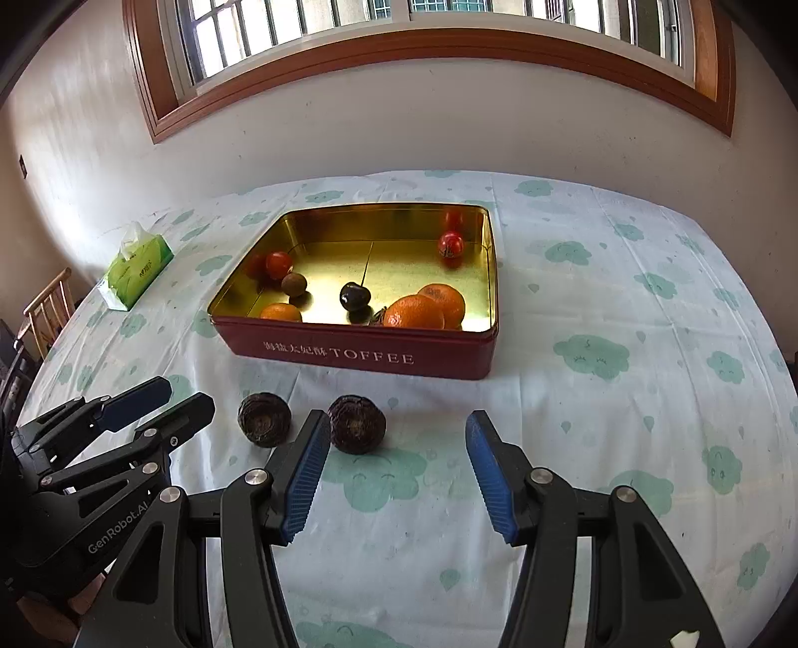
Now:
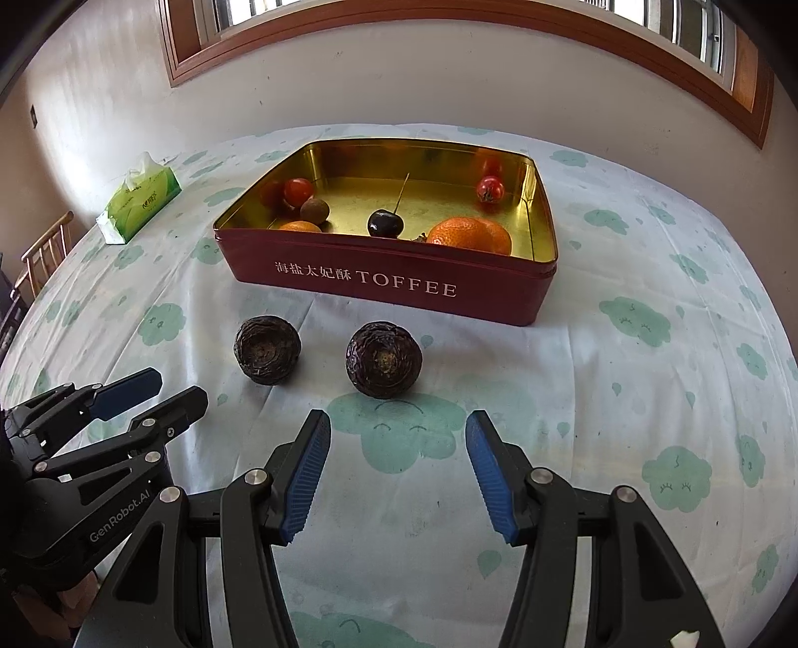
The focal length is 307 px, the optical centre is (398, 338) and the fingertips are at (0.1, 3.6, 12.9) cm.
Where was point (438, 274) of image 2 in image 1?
[396, 348]
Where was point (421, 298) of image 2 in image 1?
[386, 366]
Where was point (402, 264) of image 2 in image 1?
[366, 342]
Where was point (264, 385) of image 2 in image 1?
[265, 447]
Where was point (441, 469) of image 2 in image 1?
[407, 508]
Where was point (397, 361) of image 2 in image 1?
[365, 426]
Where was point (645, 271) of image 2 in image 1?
[605, 302]
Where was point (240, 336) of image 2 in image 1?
[241, 411]
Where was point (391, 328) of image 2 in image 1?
[358, 400]
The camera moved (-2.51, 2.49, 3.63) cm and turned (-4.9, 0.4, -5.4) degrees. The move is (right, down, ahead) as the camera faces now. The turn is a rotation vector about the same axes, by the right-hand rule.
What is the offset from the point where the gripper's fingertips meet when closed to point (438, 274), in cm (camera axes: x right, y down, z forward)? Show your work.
Match in image 1: (396, 348)
Lens distortion: small
Corrected for the turn = (396, 348) rotated by (4.9, -0.4, 5.4) degrees = (394, 321)
Parallax in y = 321 − 274 = 47 px
Pixels from centre = 321 − 338 = -17 px
Depth = (focal length × move down − pixels from centre × move ahead) ÷ parallax = (307 × 2.49 − (-17) × 3.63) ÷ 47 = (764.43 − (-61.71)) ÷ 47 = 826.14 ÷ 47 = 17.6 cm
Right of the camera = (x − centre x) × depth ÷ focal length = (438 − 398) × 17.6 ÷ 307 = 2.3 cm
Down from the camera = (y − centre y) × depth ÷ focal length = (274 − 338) × 17.6 ÷ 307 = -3.7 cm
From the fingertips = (right, down, depth) − fingertips = (2.3, -3.7, 17.6) − (0.1, 3.6, 12.9) = (2.2, -7.3, 4.7) cm
Between the fingers? no
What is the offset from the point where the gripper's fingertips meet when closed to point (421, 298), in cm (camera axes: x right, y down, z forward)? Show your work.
Match in image 1: (386, 366)
Lens distortion: small
Corrected for the turn = (386, 366) rotated by (4.9, -0.4, 5.4) degrees = (383, 338)
Parallax in y = 338 − 298 = 40 px
Pixels from centre = 338 − 338 = 0 px
Depth = (focal length × move down − pixels from centre × move ahead) ÷ parallax = (307 × 2.49 − 0 × 3.63) ÷ 40 = (764.43 − 0) ÷ 40 = 764.43 ÷ 40 = 19.1 cm
Right of the camera = (x − centre x) × depth ÷ focal length = (421 − 398) × 19.1 ÷ 307 = 1.4 cm
Down from the camera = (y − centre y) × depth ÷ focal length = (298 − 338) × 19.1 ÷ 307 = -2.5 cm
From the fingertips = (right, down, depth) − fingertips = (1.4, -2.5, 19.1) − (0.1, 3.6, 12.9) = (1.3, -6.1, 6.2) cm
Between the fingers? no
